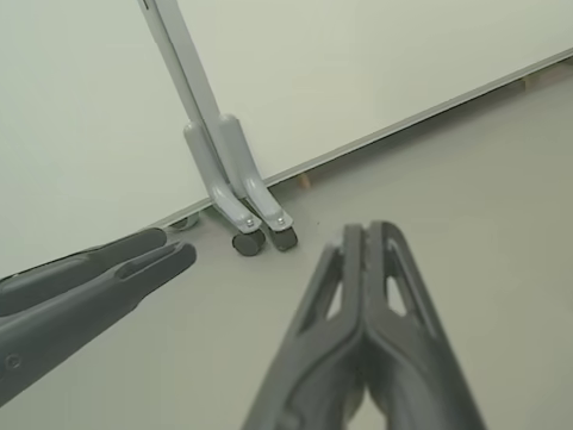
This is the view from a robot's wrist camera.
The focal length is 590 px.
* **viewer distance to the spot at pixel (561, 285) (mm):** 810
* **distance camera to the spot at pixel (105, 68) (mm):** 1100
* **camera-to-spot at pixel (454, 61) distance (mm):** 1289
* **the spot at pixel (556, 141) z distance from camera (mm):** 1165
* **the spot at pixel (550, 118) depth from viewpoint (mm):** 1259
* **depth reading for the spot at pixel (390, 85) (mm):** 1275
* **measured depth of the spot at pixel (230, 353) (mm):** 926
